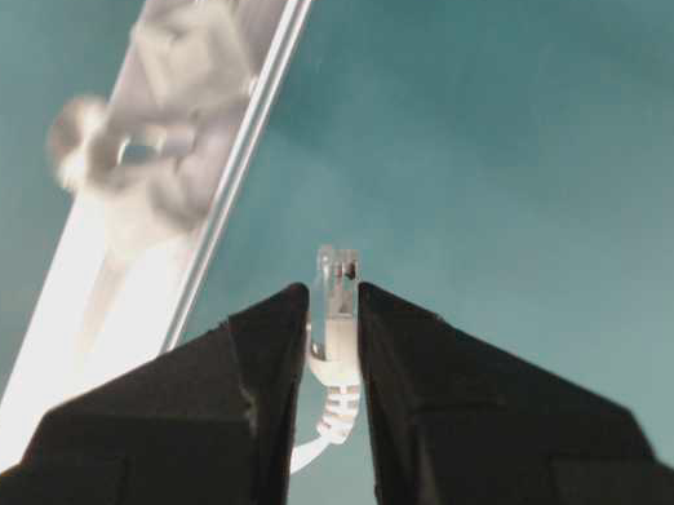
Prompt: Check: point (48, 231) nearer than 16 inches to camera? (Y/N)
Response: Y

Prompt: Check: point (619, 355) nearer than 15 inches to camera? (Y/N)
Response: Y

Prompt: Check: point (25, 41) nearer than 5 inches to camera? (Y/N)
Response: N

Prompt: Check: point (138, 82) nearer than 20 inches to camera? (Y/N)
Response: Y

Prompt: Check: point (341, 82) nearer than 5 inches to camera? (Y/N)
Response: N

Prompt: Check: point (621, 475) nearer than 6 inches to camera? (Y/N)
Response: Y

